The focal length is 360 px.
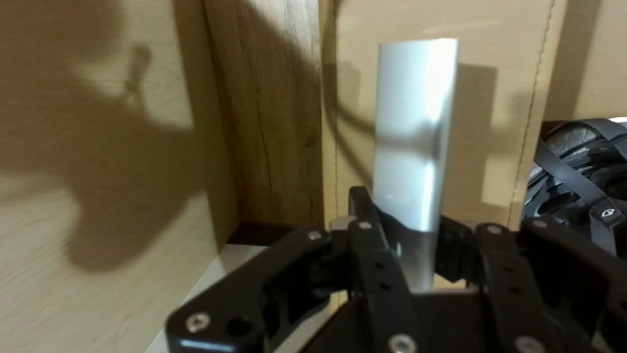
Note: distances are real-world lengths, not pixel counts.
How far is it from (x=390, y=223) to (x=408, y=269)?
0.064 feet

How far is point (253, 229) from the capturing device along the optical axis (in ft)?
3.51

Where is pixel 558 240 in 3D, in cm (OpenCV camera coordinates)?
(7.5, 2.0, 11.2)

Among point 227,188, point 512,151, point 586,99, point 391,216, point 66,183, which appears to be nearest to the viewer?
point 391,216

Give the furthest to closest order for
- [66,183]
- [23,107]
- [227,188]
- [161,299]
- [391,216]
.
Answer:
[227,188] > [161,299] > [66,183] > [23,107] > [391,216]

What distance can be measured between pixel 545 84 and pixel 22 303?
1.963ft

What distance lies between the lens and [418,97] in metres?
0.12

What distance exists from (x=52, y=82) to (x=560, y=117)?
0.62 m

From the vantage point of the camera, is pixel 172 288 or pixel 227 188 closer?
pixel 172 288

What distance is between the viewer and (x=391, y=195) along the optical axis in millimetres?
140

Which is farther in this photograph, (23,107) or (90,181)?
(90,181)

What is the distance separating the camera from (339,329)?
0.08m

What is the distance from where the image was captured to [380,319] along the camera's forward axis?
0.248ft

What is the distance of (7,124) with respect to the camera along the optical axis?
43.5cm

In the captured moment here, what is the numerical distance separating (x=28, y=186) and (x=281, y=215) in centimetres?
67.8

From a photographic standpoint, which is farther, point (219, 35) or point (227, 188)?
point (227, 188)

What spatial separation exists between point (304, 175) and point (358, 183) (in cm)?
78.5

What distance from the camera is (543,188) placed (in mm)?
353

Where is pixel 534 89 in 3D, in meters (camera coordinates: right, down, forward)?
(0.105, -0.042, 0.173)

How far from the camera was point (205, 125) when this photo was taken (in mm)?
896

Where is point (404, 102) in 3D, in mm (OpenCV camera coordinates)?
(31, -26, 124)

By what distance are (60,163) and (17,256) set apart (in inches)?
5.16

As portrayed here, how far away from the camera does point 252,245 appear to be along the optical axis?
100.5 cm
